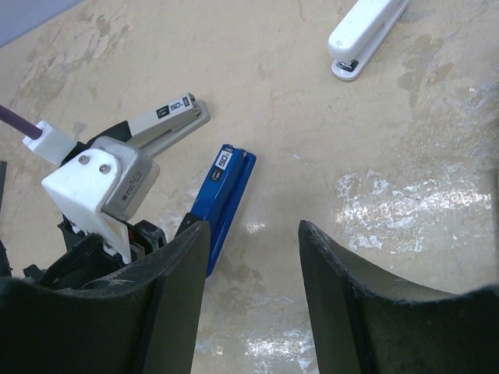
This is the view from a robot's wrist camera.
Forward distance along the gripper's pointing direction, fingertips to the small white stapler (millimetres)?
204 mm.
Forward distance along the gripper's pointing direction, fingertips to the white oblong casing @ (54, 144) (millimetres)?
56 mm.
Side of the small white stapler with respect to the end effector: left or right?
Right.
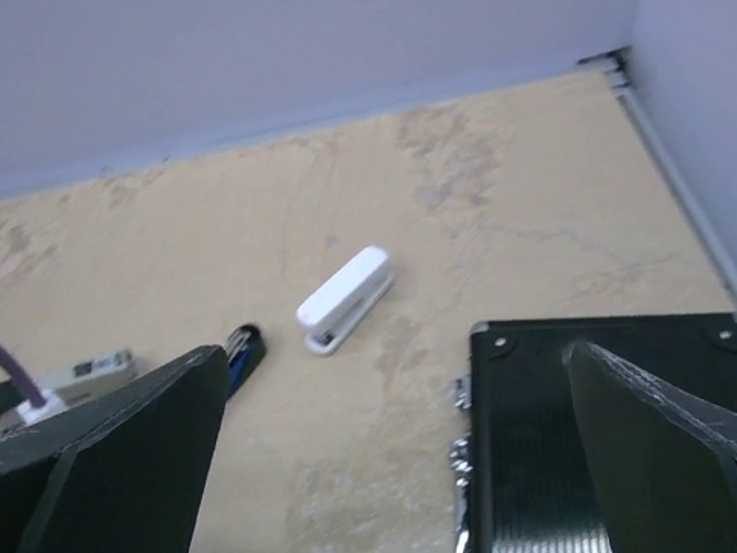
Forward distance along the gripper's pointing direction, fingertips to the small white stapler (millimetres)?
230 mm.
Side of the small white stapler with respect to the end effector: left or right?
Left.
